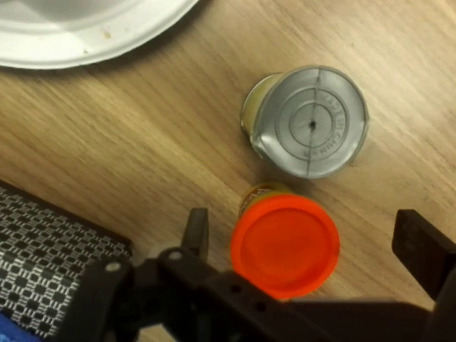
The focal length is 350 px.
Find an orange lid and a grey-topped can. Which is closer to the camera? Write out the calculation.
Orange lid: at (284, 242), depth ≈ 16.2 cm
Grey-topped can: at (303, 112), depth ≈ 13.8 cm
Compare the depths: 13.8 < 16.2
Closer: grey-topped can
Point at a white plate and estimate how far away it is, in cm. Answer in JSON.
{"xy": [18, 33], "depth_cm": 16.7}
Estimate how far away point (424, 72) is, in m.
0.199
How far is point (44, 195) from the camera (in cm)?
20.5
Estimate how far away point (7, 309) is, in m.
0.155
